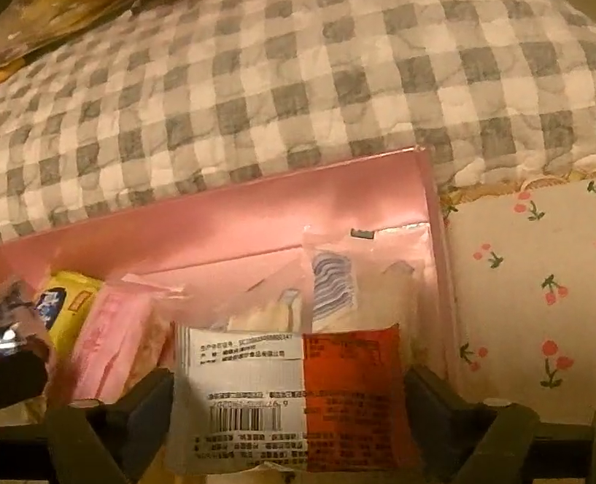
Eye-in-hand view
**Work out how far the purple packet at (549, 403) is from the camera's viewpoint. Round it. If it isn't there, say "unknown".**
unknown

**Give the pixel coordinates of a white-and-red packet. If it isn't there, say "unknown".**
(290, 393)

